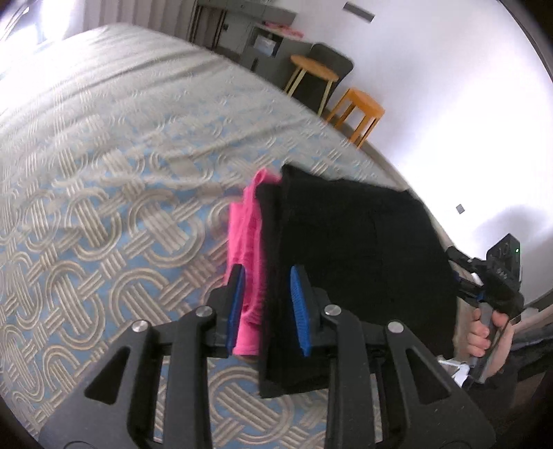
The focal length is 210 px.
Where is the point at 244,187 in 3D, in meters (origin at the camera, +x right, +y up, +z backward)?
(-0.029, 0.040, -0.263)

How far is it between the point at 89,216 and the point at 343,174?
1.273 ft

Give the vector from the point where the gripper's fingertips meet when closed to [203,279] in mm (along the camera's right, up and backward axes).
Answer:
(-61, -24, -61)

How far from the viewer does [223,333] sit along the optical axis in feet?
0.210

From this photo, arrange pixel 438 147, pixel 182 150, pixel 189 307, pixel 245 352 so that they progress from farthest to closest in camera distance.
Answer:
pixel 438 147 → pixel 182 150 → pixel 189 307 → pixel 245 352

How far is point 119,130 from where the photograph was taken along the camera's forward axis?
0.244 m

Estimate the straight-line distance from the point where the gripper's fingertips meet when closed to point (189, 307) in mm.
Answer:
95

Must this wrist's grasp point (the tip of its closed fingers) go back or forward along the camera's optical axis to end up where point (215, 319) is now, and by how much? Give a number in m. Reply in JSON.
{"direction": "back", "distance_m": 0.062}

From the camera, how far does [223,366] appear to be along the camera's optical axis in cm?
15.3

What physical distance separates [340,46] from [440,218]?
1722 mm

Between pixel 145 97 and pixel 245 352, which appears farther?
pixel 145 97

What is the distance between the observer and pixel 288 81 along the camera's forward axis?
1520 mm

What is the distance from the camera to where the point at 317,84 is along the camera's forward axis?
55.72 inches

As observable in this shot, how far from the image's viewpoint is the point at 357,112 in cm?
139.6

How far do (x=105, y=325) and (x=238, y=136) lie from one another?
0.303 meters

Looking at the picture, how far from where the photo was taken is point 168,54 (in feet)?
1.330

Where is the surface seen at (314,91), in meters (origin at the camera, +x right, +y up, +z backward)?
(0.383, 1.038, -1.479)

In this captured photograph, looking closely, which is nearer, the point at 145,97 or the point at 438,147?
the point at 145,97

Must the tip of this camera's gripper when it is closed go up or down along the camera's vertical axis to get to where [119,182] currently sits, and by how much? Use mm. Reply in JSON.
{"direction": "up", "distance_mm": 78}

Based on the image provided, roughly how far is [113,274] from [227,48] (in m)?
2.679

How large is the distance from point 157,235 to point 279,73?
5.502ft

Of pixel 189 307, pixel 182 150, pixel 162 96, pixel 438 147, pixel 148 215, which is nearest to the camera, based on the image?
pixel 189 307

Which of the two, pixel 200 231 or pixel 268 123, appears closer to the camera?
pixel 200 231

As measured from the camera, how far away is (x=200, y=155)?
26.6 centimetres

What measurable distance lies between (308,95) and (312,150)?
1.505 meters

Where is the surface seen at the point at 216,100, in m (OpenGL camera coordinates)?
(-0.094, 0.219, -0.342)

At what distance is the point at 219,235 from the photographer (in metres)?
0.219
